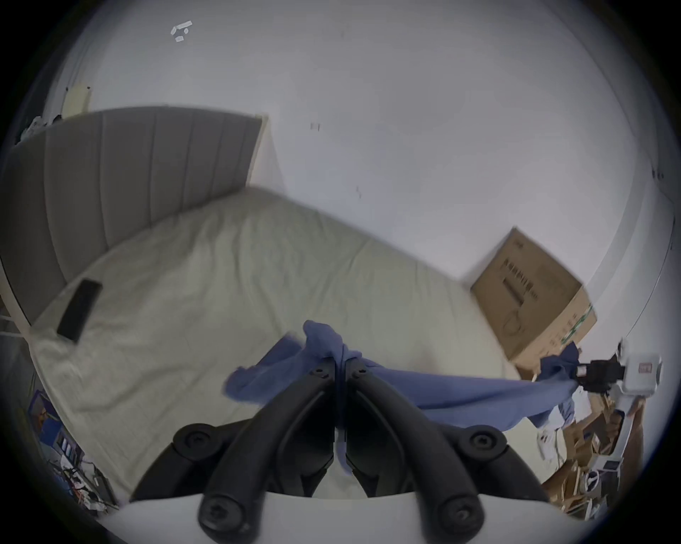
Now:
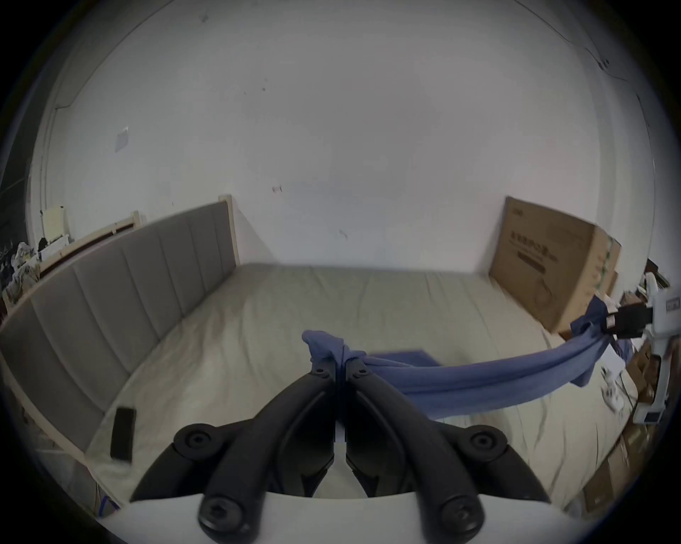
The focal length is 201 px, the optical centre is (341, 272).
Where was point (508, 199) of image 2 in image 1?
[514, 230]
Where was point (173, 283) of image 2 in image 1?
[185, 173]
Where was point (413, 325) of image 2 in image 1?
[396, 294]
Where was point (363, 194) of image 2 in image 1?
[391, 166]
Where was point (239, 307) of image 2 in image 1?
[240, 219]
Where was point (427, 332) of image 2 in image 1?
[406, 305]
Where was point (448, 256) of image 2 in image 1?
[442, 255]
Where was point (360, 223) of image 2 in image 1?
[377, 190]
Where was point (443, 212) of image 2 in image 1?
[454, 214]
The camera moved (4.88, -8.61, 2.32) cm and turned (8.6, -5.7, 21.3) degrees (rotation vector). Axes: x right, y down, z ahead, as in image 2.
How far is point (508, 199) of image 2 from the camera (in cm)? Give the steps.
Match in image 1: (514, 230)
Lens distortion: too large to triangulate
Estimated depth ~ 84.5 cm
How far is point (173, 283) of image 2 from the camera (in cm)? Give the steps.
Match in image 1: (185, 173)
Lens distortion: too large to triangulate
Estimated depth ~ 53.3 cm
